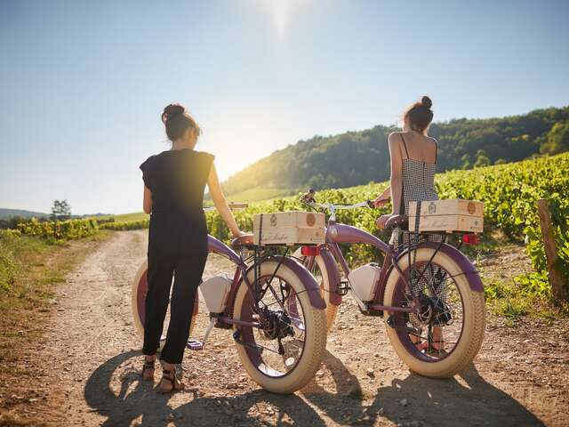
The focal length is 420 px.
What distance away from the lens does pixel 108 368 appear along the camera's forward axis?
4223mm

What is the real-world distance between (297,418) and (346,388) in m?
0.72

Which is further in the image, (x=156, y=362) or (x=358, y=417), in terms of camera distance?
(x=156, y=362)

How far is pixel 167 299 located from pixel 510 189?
8.12 metres

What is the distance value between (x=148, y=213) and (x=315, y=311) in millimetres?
1825

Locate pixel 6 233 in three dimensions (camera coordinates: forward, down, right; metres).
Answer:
(20.58, 0.97, -13.51)

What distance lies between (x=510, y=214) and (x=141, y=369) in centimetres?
819

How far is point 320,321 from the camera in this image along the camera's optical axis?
10.8 ft

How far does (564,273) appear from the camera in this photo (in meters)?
5.34

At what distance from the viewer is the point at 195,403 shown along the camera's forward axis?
341 cm

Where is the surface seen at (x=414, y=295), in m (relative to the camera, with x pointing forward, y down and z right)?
(3.76, 0.73, 1.16)

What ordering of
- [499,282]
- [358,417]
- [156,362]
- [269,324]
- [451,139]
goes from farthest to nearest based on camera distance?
1. [451,139]
2. [499,282]
3. [156,362]
4. [269,324]
5. [358,417]

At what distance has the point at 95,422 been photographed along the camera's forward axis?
3094mm

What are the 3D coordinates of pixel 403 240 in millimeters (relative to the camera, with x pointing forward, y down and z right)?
(4172, 267, 1170)

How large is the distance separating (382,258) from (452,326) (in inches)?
187

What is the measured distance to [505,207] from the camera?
851 cm

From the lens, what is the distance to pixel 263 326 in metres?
3.66

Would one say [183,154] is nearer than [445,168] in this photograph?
Yes

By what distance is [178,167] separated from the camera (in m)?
3.60

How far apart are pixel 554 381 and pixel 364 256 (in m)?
6.64

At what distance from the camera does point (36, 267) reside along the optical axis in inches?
493

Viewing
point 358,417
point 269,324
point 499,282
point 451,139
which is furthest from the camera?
point 451,139
